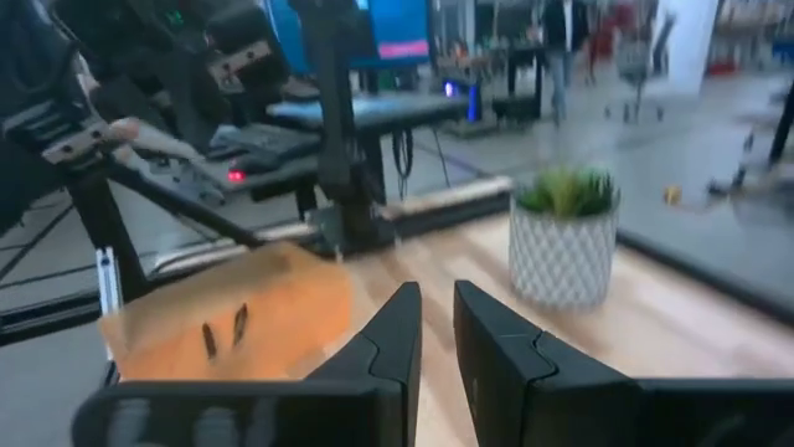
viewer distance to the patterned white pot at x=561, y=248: 47.3 centimetres
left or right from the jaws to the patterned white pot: right
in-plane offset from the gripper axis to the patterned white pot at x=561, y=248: right by 18.1 centimetres and down by 13.6 centimetres
